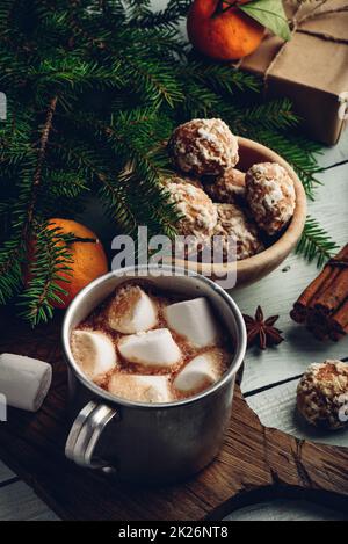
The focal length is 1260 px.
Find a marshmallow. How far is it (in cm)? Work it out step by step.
Location: (150, 348)
Endpoints: (118, 346), (180, 352)
Size in pixels = sqrt((180 - 118)^2 + (352 - 346)^2) = 62 px
True size ≈ 3.1 cm
Depth = focal length * true size / size in pixels = 1260 * 3.1 / 62 = 63.0 cm
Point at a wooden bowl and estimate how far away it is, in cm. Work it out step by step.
Location: (280, 245)
Endpoints: (240, 285), (281, 157)
Size in pixels = sqrt((281 - 240)^2 + (285 - 157)^2) = 134 px
True size ≈ 7.5 cm
Depth = focal length * true size / size in pixels = 1260 * 7.5 / 134 = 70.5 cm
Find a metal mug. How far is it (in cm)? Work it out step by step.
Location: (142, 422)
Endpoints: (132, 480), (176, 269)
Size in pixels = sqrt((176 - 132)^2 + (480 - 269)^2) = 216 px
True size ≈ 10.4 cm
Depth = focal length * true size / size in pixels = 1260 * 10.4 / 216 = 60.7 cm
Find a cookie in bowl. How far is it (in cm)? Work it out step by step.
Location: (193, 214)
Endpoints: (176, 178), (202, 245)
Size in pixels = sqrt((202 - 176)^2 + (245 - 178)^2) = 72 px
True size ≈ 3.9 cm
Depth = focal length * true size / size in pixels = 1260 * 3.9 / 72 = 68.2 cm
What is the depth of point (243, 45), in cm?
80.6
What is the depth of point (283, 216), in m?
0.70
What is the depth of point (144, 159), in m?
0.71
